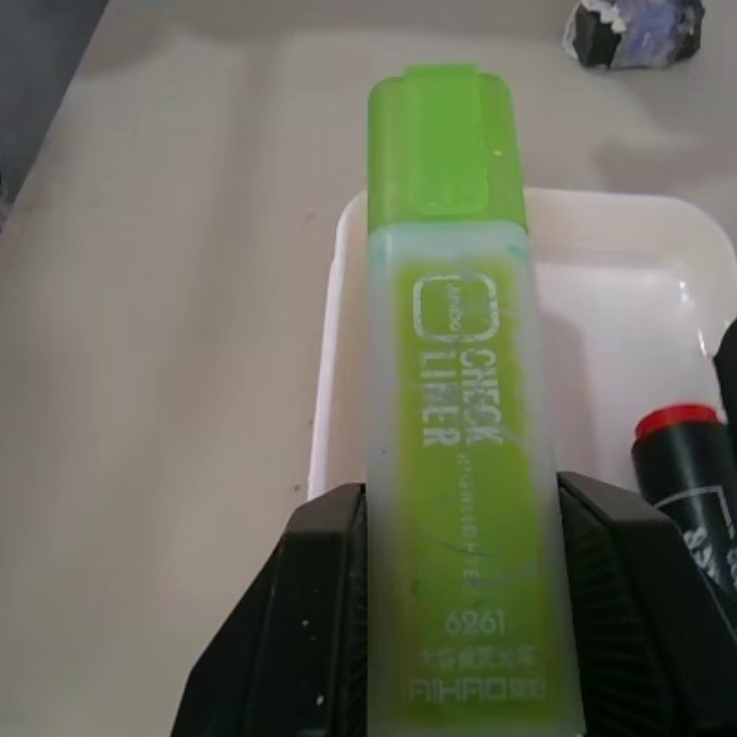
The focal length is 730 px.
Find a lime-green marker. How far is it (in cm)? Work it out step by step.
Pixel: (452, 368)
Opposite edges: (371, 432), (547, 429)
Size in pixels = √((547 − 371)² + (432 − 429)²) = 176 px
Actual size ≈ 2.3 cm
Depth = focal length × actual size ÷ size in pixels = 730 × 2.3 ÷ 176 = 9.5 cm
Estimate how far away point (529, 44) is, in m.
0.233
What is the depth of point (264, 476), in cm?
15.0
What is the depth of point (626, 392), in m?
0.157
